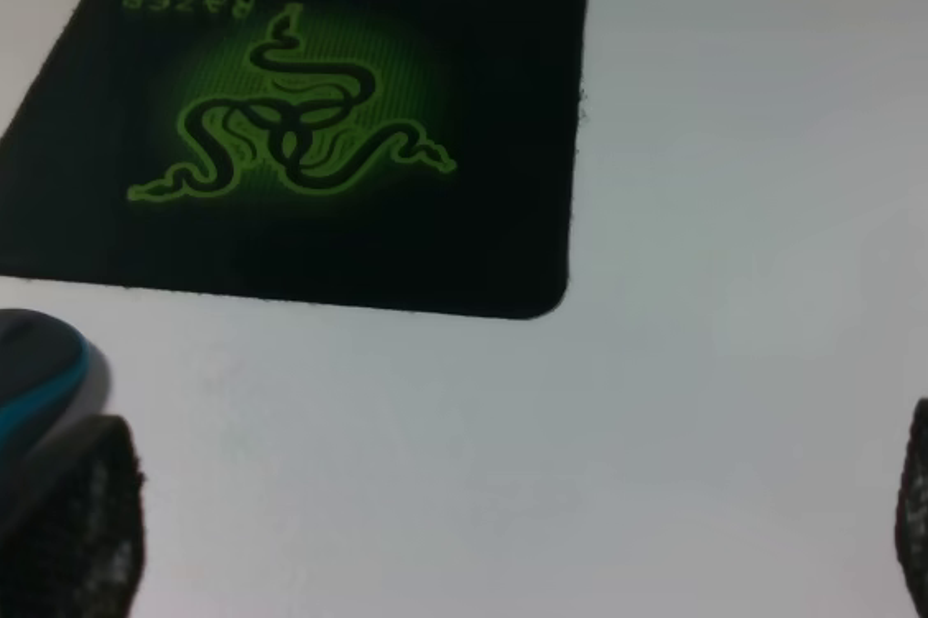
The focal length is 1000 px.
- what's the forward distance to the mouse near (23, 359) from the fingertips along the gripper's axis
Give it in centimetres. A rough figure will do.
- 24 cm
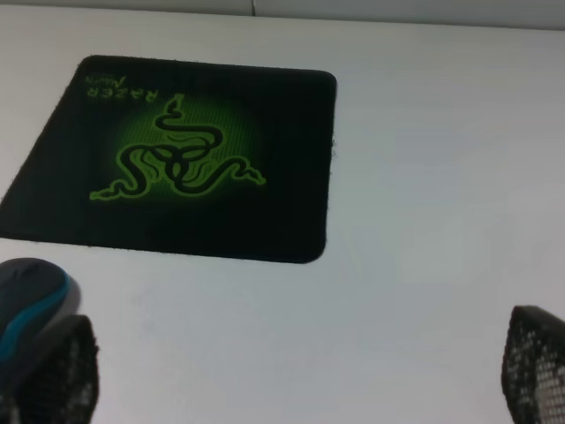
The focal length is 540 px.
- what's the forward distance to the mouse near (33, 284) from the fingertips along the gripper's axis
Give it in centimetres. A rough figure will do.
- 24 cm
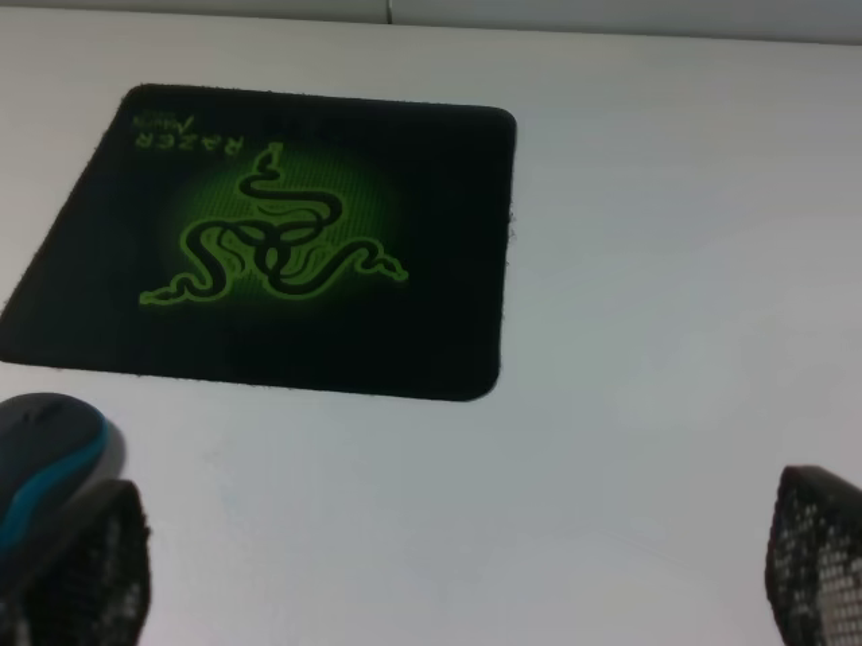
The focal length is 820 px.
- what's the forward distance to the mouse near (51, 434) from the fingertips along the gripper's axis
Give it in centimetres. A rough figure will do.
- 24 cm
